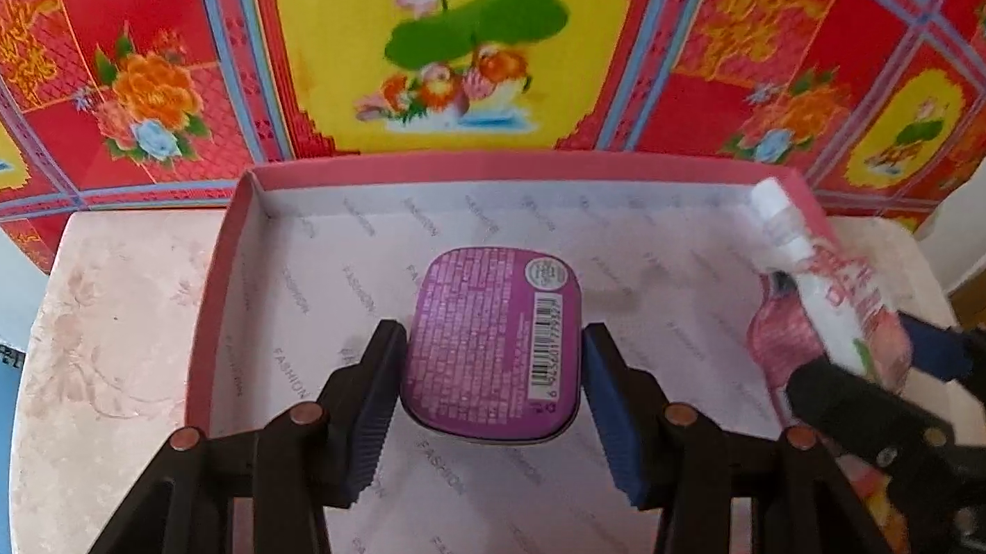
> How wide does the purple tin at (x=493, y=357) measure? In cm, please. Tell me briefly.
It's about 4.7 cm across.
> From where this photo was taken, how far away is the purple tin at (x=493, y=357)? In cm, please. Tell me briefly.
11.0 cm or so.
